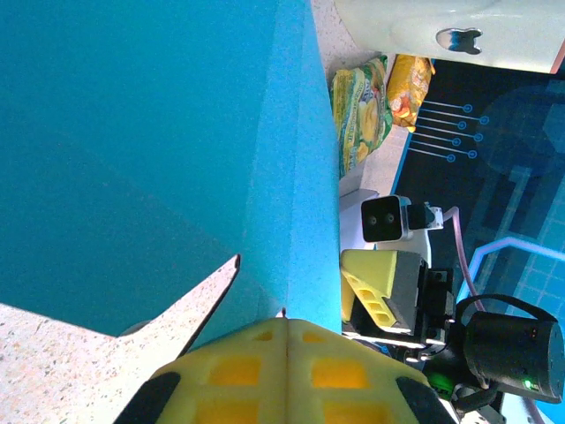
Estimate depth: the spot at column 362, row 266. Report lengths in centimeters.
Looks like 23.2 cm.
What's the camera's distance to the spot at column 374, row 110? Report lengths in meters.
It's 0.430 m away.
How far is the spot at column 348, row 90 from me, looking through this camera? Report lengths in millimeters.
It's roughly 382 mm from the lens.
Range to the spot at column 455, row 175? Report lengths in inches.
Depth: 30.2 in.
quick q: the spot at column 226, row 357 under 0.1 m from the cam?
yes
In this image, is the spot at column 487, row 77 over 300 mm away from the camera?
yes
